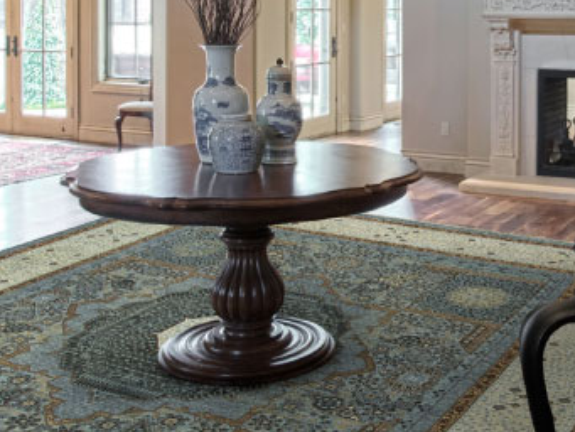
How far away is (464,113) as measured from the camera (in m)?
8.58

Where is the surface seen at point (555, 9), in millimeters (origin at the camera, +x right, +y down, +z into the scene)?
(1905, -1467, 7531)

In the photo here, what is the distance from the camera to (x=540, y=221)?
6.83m

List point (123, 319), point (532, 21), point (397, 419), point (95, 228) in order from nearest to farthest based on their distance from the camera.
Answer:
point (397, 419) → point (123, 319) → point (95, 228) → point (532, 21)

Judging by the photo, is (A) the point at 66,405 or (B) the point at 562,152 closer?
(A) the point at 66,405

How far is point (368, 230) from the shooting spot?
642 centimetres

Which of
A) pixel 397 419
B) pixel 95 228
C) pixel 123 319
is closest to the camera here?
pixel 397 419

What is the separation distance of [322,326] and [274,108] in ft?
3.19

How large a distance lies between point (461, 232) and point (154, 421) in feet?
10.8

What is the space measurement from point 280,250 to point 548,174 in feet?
9.49

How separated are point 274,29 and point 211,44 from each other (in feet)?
18.6

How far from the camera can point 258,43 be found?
9.23 meters

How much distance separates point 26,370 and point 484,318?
196cm

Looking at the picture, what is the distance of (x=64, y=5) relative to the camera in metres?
11.0

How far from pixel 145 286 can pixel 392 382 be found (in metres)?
1.72

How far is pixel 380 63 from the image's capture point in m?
11.8

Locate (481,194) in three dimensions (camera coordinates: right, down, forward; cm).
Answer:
(143, -16, 782)

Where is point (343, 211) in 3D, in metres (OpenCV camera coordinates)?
(0.19, -0.01, 3.67)

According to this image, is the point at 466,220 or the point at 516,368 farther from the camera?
the point at 466,220

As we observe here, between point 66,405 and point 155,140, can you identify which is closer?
point 66,405

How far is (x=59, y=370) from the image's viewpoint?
3.96 m

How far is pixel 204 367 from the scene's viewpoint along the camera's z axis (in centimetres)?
388

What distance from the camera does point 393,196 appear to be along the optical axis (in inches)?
152
